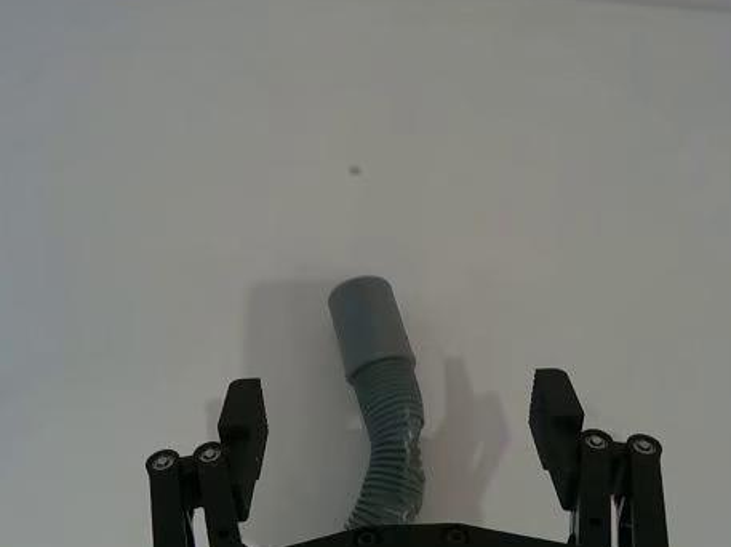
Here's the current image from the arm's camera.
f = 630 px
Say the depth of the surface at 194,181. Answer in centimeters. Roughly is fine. 34
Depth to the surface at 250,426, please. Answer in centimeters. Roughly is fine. 16
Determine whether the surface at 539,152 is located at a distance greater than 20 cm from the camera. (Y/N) Y
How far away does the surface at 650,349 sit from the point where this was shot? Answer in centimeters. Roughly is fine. 27
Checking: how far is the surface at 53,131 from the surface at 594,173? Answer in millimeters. 299
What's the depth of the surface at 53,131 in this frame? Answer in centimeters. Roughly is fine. 36
